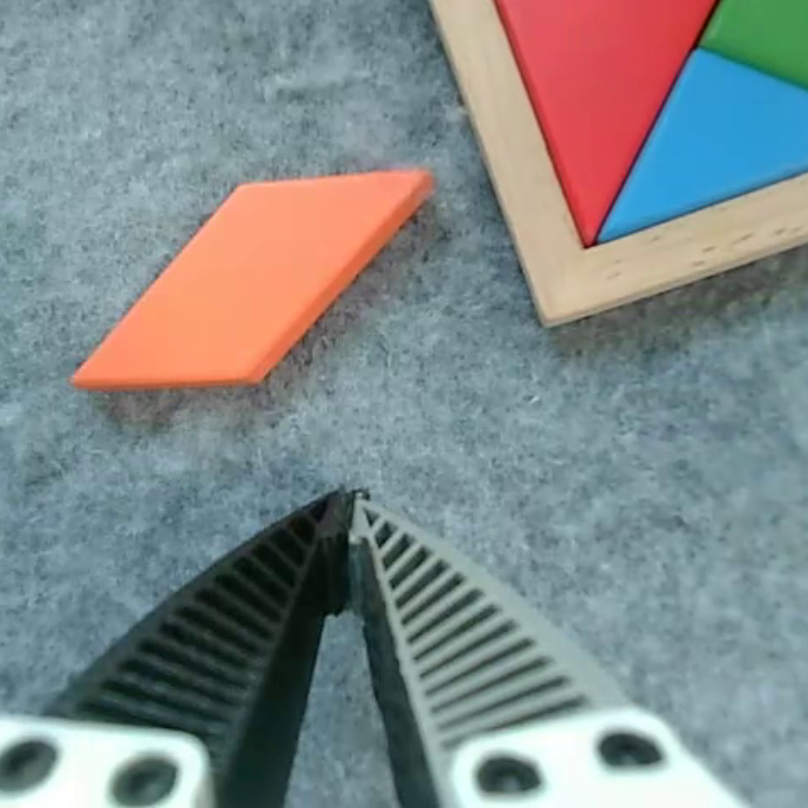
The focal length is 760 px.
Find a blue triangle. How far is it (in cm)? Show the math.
Pixel: (737, 131)
Edges: (705, 52), (752, 188)
Span in the image = √((752 - 705)² + (188 - 52)²) = 144 px
Real span ≈ 2.3 cm
Depth = focal length × real span / span in the image = 760 × 2.3 / 144 = 12.1 cm
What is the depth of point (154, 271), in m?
0.146
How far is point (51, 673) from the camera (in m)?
0.144
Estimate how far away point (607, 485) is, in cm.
12.8
